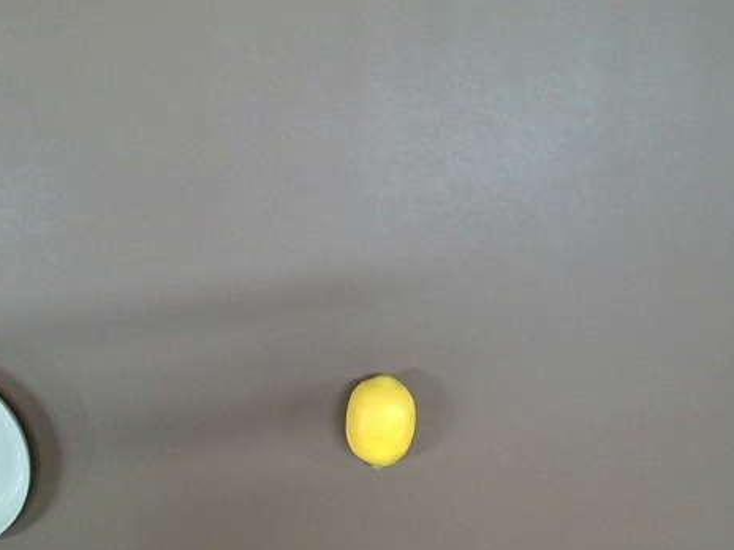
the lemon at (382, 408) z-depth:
538 mm
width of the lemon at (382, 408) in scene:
61 mm
